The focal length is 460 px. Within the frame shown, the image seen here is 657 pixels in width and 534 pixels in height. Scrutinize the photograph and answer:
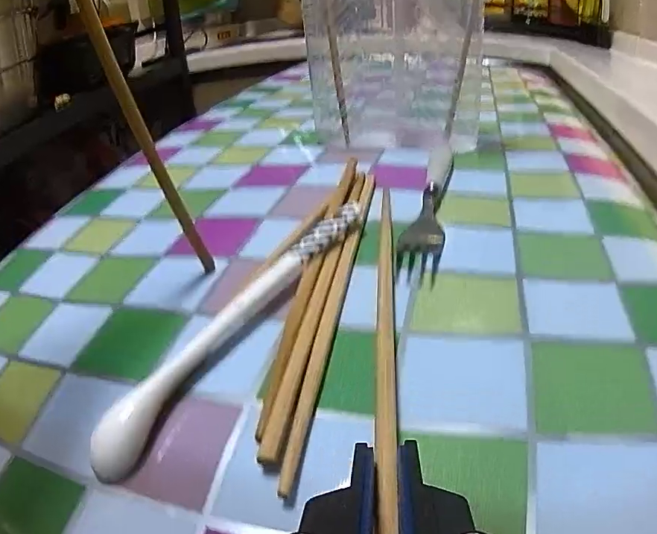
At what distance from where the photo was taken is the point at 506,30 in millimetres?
1073

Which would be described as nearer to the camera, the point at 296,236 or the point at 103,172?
the point at 296,236

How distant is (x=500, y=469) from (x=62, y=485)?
6.30 inches

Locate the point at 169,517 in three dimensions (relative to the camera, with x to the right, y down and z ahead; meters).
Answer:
(-0.054, 0.078, 0.126)

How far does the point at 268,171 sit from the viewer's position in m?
0.365

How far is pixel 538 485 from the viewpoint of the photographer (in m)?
0.118

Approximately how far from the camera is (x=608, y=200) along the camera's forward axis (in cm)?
27.0

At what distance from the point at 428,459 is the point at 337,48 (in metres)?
0.338

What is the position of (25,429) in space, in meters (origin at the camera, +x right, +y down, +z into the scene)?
(-0.139, 0.064, 0.163)

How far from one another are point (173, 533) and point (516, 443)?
116mm

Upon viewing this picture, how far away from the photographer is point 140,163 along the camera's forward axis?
0.424 metres

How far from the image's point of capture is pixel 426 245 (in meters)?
0.236

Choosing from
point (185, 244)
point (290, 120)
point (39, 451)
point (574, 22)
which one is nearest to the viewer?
point (39, 451)

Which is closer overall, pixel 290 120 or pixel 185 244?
pixel 185 244

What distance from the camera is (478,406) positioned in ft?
0.486

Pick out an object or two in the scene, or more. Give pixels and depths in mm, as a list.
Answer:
- cup (392, 61): 353 mm
- chopstick (384, 335): 176 mm
- white spoon (206, 352): 181 mm
- fork (421, 230): 249 mm
- checkered tablecloth (592, 380): 148 mm

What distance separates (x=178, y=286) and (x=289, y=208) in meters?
0.095

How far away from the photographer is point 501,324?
18.2cm
